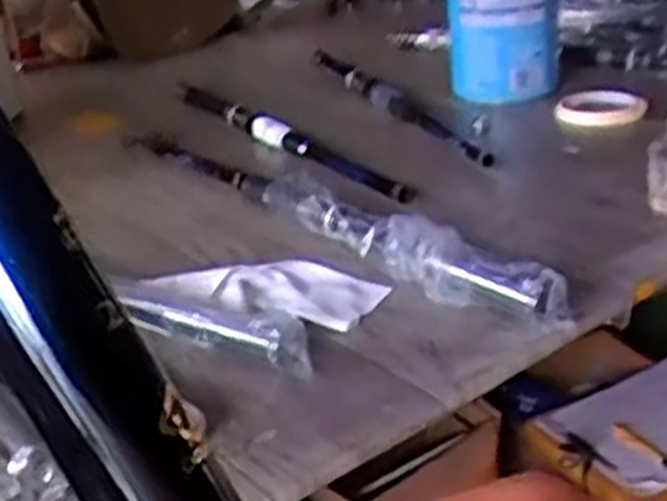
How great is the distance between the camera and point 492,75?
101.7 centimetres

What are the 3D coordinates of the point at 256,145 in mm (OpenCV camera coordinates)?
(-82, -112, 1017)

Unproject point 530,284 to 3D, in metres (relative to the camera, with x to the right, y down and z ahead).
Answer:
(0.123, 0.021, 0.596)

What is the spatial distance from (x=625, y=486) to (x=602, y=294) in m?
0.645

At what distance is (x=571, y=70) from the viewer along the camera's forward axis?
124.0 cm

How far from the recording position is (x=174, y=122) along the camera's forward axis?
1142 millimetres

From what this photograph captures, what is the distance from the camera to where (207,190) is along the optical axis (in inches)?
34.81

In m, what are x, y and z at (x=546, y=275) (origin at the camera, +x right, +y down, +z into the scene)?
(0.132, 0.016, 0.588)

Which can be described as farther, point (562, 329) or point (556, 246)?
point (556, 246)

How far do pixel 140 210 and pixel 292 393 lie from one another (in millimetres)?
339

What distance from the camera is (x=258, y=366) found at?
0.603 m

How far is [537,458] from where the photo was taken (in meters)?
1.378

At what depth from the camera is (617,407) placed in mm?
1414

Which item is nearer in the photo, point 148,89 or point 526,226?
point 526,226

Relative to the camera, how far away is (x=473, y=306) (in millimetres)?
655

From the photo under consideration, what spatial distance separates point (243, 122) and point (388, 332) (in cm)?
45.7

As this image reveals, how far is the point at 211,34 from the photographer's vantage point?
1461 millimetres

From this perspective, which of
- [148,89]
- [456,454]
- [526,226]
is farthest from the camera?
[456,454]

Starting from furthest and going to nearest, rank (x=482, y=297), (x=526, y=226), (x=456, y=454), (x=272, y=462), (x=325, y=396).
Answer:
(x=456, y=454)
(x=526, y=226)
(x=482, y=297)
(x=325, y=396)
(x=272, y=462)

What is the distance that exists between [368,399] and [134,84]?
721 millimetres

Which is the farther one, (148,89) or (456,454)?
(456,454)

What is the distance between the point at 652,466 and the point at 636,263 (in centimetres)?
65.4

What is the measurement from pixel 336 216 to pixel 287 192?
0.260ft
